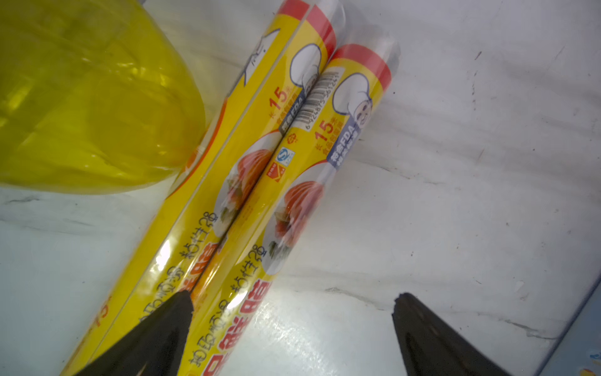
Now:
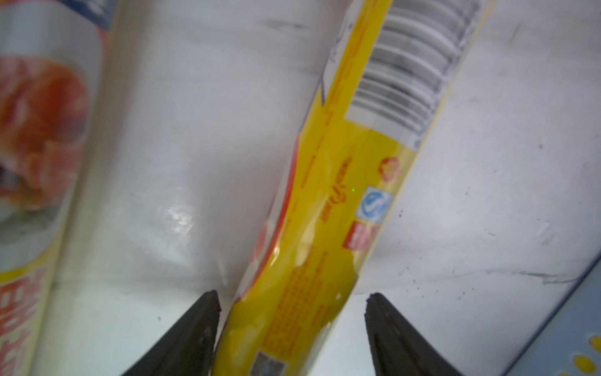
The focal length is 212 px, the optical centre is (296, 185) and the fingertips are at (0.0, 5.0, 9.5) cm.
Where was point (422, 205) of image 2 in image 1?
[426, 250]
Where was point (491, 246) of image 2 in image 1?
[479, 292]
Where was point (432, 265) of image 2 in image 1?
[435, 298]
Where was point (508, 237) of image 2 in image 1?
[491, 287]
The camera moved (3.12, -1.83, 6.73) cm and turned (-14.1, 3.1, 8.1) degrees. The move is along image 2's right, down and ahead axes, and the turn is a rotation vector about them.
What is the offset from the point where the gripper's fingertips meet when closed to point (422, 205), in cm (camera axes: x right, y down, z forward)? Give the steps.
In image 1: (426, 250)
Lens distortion: small, but non-square pixels can throw off triangulation
Depth by eye ≈ 11.0 cm
Right of the camera ≈ 6.6 cm
Down from the camera ≈ 0.9 cm
From the fingertips = (right, down, depth) - fingertips = (6.6, 0.9, 11.0) - (0.0, 5.0, 9.5) = (6.6, -4.1, 1.5) cm
Would the fingertips close on that exact spot? no
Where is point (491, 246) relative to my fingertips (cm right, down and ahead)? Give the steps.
In image 1: (479, 292)
Lens distortion: small, but non-square pixels can throw off triangulation
Depth by eye ≈ 12.3 cm
Right of the camera ≈ 11.4 cm
Down from the camera ≈ 3.3 cm
From the fingertips = (right, down, depth) - fingertips = (11.4, 3.3, 12.3) - (0.0, 5.0, 9.5) = (11.4, -1.7, 2.8) cm
Would the fingertips close on that exact spot? no
